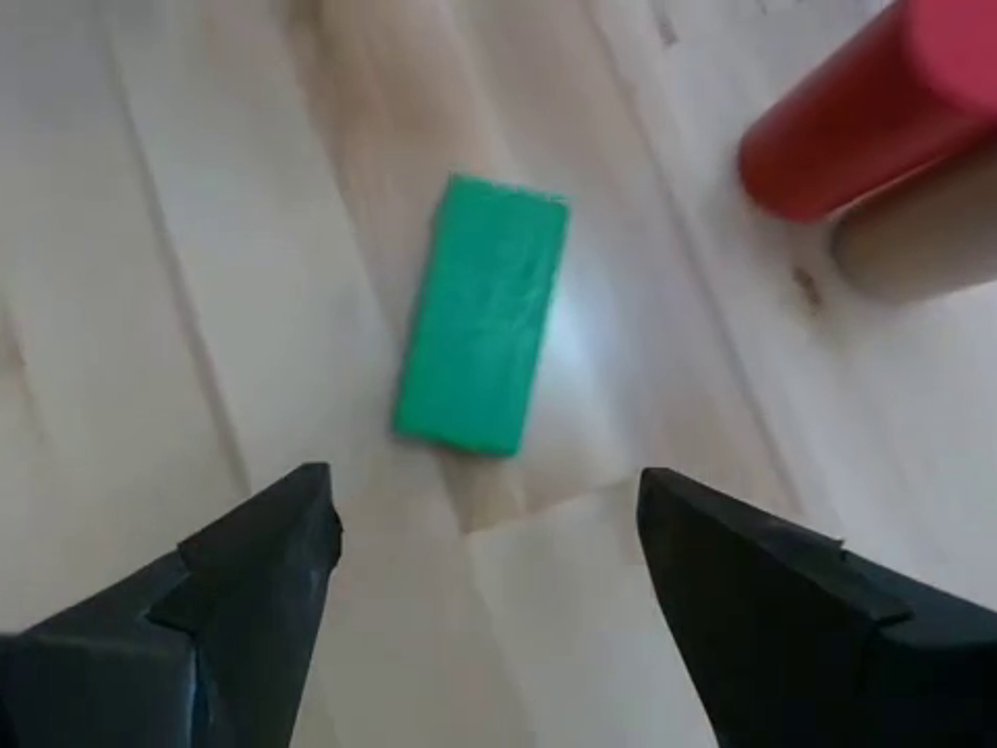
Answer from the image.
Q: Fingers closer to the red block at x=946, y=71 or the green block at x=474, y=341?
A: the green block
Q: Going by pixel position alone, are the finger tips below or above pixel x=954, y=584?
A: above
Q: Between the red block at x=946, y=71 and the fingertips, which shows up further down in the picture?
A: the fingertips
